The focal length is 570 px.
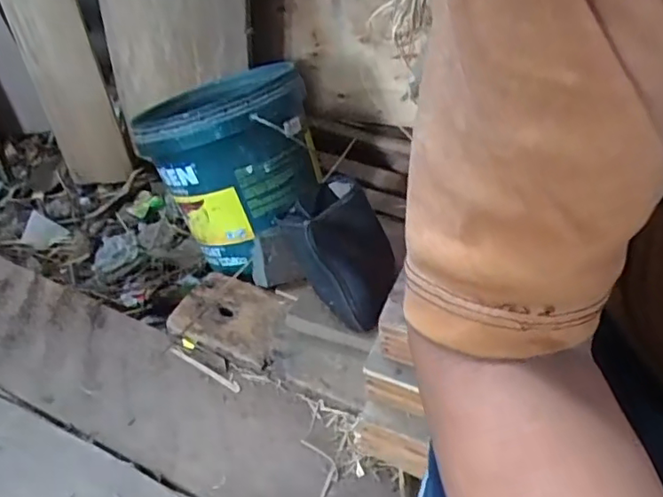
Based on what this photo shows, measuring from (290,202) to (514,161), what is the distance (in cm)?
78.8

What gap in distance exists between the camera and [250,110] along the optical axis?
87.4cm

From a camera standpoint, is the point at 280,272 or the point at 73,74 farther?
the point at 73,74

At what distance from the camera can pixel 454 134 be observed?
19.7cm

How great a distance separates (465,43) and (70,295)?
38.90 inches

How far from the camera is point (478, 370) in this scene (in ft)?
0.645

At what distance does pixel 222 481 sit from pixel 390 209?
573 millimetres

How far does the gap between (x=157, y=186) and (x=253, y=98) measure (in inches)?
23.86

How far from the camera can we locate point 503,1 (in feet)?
0.543

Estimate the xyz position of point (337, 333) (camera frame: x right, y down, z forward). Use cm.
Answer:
(1.0, 12.8, 85.7)

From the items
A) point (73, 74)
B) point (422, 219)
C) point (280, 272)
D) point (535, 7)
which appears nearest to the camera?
point (535, 7)

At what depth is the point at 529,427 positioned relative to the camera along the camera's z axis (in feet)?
0.590

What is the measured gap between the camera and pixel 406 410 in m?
0.589

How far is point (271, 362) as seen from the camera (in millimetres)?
886

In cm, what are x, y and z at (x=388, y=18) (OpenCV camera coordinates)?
(8.9, -35.8, 88.0)

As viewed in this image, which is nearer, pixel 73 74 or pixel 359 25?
pixel 359 25

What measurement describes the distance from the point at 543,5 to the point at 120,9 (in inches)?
41.10

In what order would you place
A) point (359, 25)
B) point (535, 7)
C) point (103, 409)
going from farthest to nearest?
point (359, 25) → point (103, 409) → point (535, 7)

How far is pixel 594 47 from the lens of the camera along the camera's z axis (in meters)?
0.154

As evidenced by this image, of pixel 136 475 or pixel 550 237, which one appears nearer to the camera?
pixel 550 237

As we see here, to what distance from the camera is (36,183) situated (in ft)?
4.646

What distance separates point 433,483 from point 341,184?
672 millimetres

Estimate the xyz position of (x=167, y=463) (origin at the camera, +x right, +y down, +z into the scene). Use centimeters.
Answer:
(-22.5, 29.5, 78.2)
